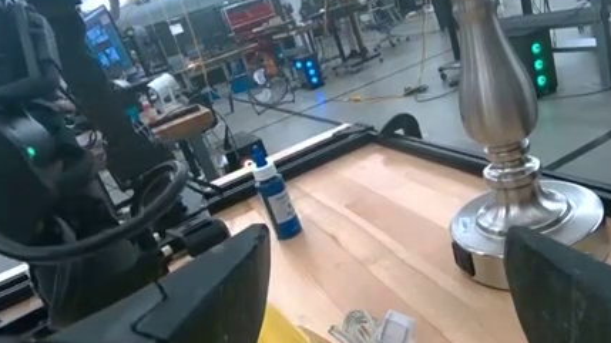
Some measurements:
which of the spot at pixel 550,47 and the spot at pixel 455,231 does the camera see from farther away
spot at pixel 550,47
Looking at this photo, what's the depth of the spot at pixel 516,131 (centimeters)? Digits only.
35
What distance separates the spot at pixel 541,29 from the camera (centimeters)? Digits only.
288
